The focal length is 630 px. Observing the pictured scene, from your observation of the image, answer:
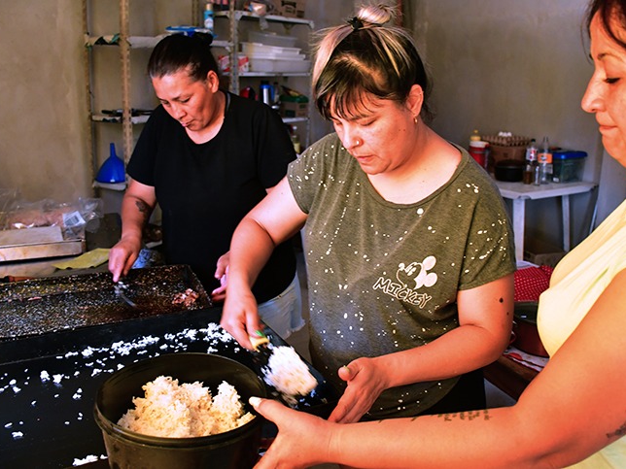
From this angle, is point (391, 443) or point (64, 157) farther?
point (64, 157)

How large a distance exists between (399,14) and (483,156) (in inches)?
145

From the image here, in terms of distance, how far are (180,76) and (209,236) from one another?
0.62 metres

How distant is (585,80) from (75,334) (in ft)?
14.0

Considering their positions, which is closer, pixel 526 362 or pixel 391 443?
pixel 391 443

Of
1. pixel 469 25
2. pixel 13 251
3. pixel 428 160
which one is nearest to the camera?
pixel 428 160

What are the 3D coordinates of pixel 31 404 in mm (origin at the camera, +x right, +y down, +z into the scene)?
(-653, 395, 1489)

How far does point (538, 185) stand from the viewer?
4755mm

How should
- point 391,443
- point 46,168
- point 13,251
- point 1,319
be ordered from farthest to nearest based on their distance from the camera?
1. point 46,168
2. point 13,251
3. point 1,319
4. point 391,443

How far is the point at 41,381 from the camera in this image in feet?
5.21

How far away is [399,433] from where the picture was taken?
0.99 meters

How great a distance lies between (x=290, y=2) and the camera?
18.7ft

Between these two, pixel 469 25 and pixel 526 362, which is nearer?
pixel 526 362

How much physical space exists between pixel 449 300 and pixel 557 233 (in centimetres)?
400

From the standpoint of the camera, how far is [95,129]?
4.68 meters

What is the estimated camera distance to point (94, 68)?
181 inches

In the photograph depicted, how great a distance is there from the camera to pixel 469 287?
1.47 metres

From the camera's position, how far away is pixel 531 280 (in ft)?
9.46

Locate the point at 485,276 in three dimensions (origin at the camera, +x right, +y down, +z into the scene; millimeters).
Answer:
(397, 96, 1449)

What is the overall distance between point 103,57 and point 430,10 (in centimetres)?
322

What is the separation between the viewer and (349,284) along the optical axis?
160 centimetres

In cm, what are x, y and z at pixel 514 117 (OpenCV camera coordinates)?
(173, -101, 540)

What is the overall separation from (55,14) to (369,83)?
3577mm
